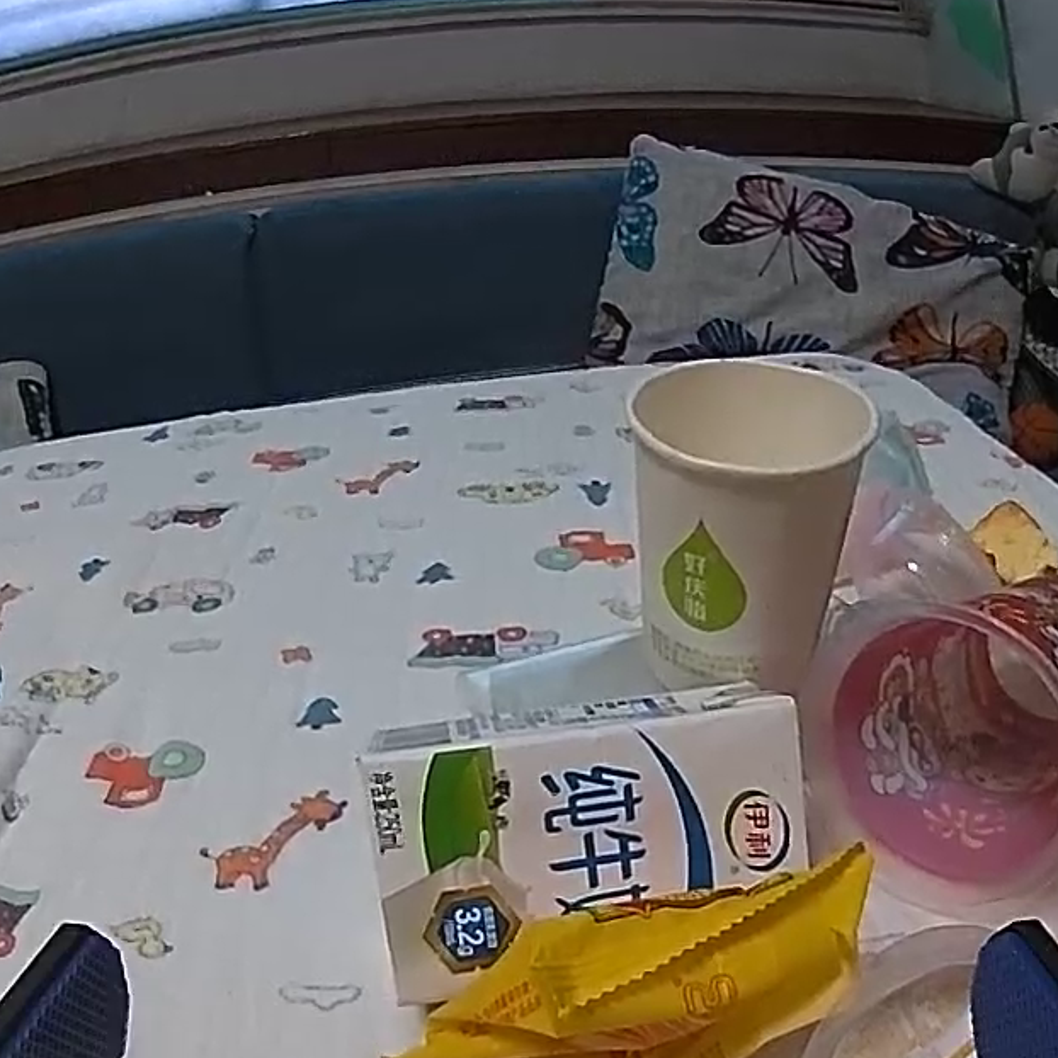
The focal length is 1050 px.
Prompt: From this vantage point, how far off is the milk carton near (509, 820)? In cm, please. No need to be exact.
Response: 24

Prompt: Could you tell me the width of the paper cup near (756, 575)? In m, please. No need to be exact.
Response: 0.05

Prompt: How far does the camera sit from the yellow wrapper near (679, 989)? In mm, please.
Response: 190

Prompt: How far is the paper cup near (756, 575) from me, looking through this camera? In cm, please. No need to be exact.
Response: 26

